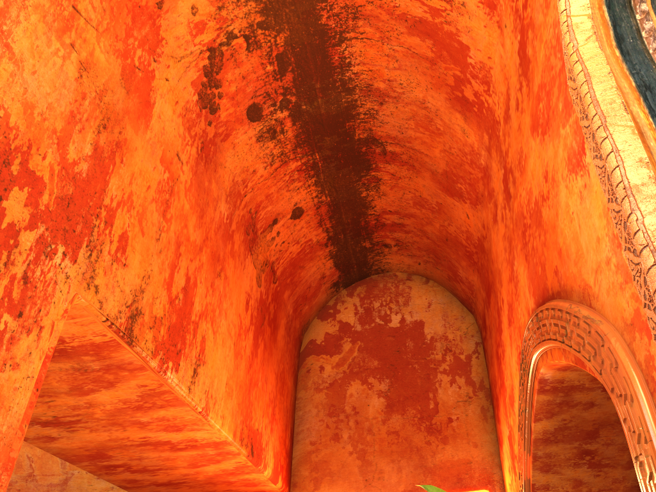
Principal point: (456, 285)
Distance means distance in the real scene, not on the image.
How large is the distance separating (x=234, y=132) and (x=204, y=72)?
0.52 metres

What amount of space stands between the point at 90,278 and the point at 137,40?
1383 mm

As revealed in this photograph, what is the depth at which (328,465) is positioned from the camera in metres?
5.38

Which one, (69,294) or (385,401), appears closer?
(69,294)

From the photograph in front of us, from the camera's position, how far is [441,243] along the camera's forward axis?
588 cm

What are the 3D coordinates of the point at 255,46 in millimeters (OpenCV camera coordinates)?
(-1445, -1655, 3783)

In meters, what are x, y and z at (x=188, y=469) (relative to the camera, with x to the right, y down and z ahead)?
(-2.05, 1.42, 4.19)

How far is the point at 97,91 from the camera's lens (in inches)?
97.3

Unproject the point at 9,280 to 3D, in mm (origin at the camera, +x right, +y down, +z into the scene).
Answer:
(-1525, -14, 1847)

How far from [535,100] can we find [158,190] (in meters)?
2.09

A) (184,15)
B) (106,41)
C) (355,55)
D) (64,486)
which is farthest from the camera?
(64,486)

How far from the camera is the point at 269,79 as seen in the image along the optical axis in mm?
4023

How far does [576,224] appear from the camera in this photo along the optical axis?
2.28 metres

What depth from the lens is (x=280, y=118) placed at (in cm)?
431

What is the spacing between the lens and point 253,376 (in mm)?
4387

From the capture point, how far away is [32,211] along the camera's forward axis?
199cm

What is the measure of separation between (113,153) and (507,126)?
223 cm

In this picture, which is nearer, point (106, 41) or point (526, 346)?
point (106, 41)

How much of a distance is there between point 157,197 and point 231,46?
129 centimetres

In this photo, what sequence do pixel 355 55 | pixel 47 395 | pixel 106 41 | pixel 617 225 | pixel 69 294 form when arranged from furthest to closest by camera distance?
1. pixel 355 55
2. pixel 47 395
3. pixel 106 41
4. pixel 69 294
5. pixel 617 225

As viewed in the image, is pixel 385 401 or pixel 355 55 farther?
pixel 385 401

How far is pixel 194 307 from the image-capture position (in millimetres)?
3345

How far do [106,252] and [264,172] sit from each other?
2165 millimetres
